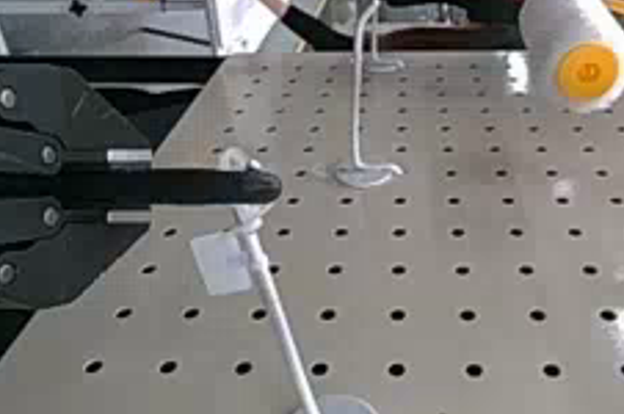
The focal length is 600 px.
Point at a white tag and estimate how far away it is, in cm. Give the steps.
Location: (219, 258)
Endpoints: (201, 270), (243, 258)
Span in the image = sqrt((243 - 201)^2 + (270 - 258)^2) = 44 px
Actual span ≈ 1.3 cm
Depth = focal length * actual span / span in the image = 600 * 1.3 / 44 = 17.7 cm
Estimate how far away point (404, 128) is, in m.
0.404
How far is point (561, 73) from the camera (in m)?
0.262
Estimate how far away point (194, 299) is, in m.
0.261
